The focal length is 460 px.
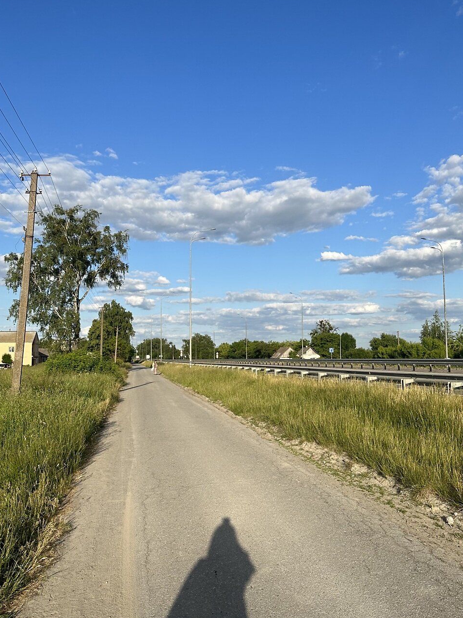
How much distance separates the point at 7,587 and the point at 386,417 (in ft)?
25.1

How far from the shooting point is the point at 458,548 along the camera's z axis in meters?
4.44

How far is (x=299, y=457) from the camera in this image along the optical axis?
8.75 metres

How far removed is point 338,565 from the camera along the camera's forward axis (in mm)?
4083

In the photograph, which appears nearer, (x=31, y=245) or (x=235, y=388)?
(x=31, y=245)

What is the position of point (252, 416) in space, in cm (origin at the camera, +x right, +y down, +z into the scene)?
(64, 333, 1416)

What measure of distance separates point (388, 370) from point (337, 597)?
3576cm

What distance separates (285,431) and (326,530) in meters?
5.97

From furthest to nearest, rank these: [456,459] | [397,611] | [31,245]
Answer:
1. [31,245]
2. [456,459]
3. [397,611]

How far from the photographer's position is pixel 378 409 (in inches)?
412

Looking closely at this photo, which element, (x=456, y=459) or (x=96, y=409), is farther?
(x=96, y=409)

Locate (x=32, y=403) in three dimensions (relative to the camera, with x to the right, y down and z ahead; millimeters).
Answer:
(-5195, 2469, 11904)

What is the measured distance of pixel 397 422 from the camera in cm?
914

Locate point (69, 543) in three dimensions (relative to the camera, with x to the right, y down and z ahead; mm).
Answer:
(-1740, 2521, 4860)

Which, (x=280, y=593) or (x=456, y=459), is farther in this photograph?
(x=456, y=459)

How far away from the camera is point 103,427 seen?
13501 mm

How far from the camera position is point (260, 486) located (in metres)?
6.69

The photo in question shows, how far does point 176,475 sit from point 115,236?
37403mm

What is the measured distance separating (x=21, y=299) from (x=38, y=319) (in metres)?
24.3

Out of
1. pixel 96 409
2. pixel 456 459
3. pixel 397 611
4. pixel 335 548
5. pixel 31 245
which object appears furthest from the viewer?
pixel 31 245

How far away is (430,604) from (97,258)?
41163 millimetres

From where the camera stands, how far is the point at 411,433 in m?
7.93

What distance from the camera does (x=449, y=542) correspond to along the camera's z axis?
4.57 meters
